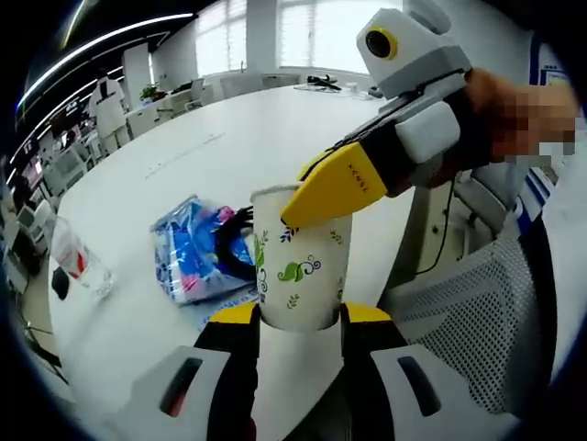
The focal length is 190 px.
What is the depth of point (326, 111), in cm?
75.3
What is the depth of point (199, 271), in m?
0.18
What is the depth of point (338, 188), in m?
0.08
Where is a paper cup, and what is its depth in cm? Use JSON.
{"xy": [300, 264], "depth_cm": 9.5}
